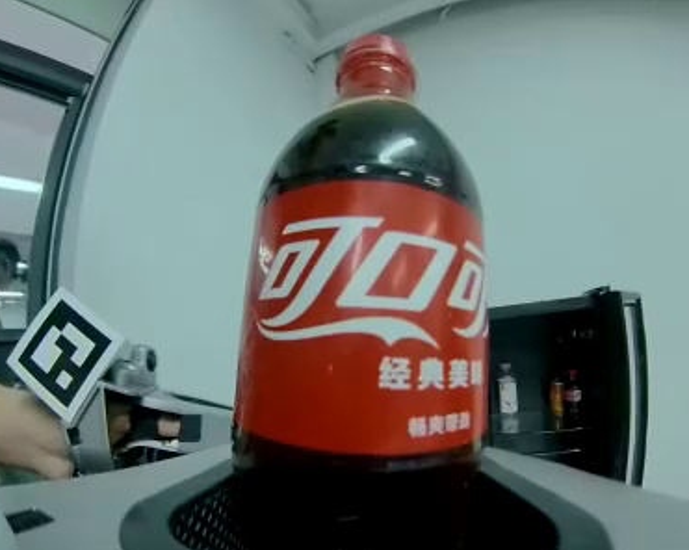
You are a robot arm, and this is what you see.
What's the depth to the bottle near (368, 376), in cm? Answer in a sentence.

From the viewpoint of this photo, the bottle near (368, 376) is 6.1cm away.

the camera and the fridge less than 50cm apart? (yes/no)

No

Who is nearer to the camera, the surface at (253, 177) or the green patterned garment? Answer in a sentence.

The camera can't see the green patterned garment from here.

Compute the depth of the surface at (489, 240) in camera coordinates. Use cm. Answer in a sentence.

The surface at (489, 240) has a depth from the camera of 107.5cm.

